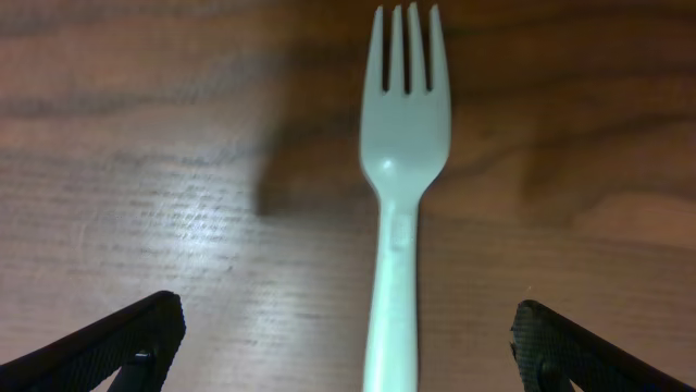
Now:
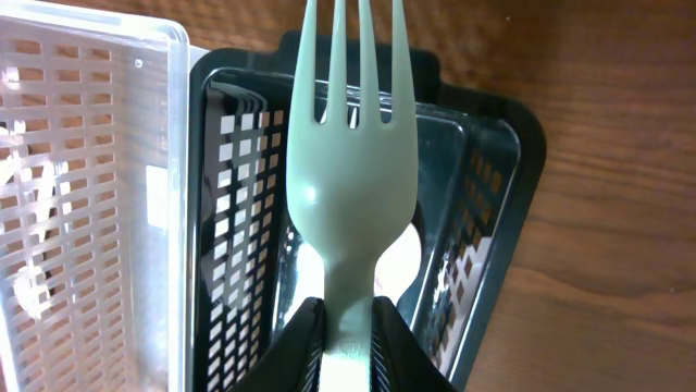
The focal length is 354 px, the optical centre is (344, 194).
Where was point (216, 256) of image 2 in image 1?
out of view
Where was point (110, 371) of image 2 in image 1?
out of view
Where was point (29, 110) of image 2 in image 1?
out of view
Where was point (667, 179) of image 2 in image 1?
out of view
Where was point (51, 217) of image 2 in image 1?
out of view
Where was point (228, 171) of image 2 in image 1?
out of view
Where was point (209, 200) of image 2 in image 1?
out of view
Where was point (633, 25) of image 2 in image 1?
out of view
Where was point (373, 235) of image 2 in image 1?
moved
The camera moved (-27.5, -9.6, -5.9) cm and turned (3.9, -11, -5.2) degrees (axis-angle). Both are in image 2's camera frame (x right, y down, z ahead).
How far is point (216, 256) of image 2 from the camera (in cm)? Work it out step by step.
In image 1: out of view, so can't triangulate
Depth by eye: about 16.7 cm
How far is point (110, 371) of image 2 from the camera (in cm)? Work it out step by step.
In image 1: out of view, so can't triangulate
Depth by eye: about 28.0 cm
